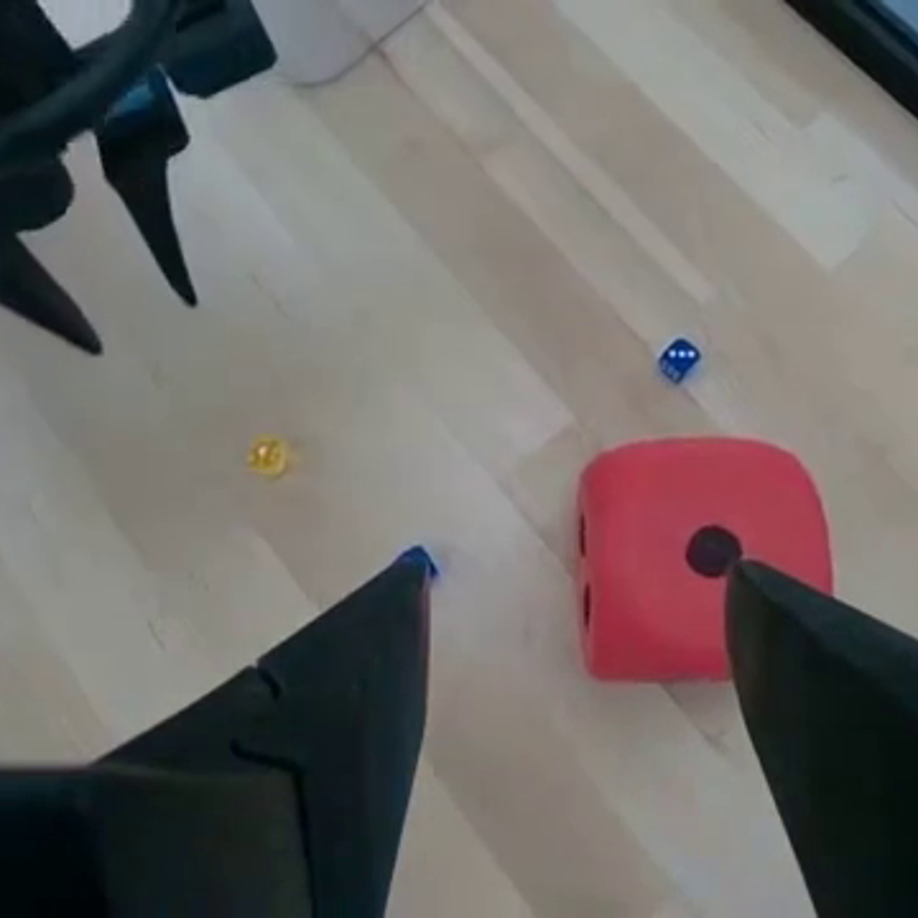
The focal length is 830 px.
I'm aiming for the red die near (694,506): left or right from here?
right
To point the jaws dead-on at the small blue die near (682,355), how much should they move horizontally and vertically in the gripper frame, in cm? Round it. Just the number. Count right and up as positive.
7, -3
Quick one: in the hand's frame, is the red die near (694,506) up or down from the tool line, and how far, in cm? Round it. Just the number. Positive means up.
-6
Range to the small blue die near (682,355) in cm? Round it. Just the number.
37
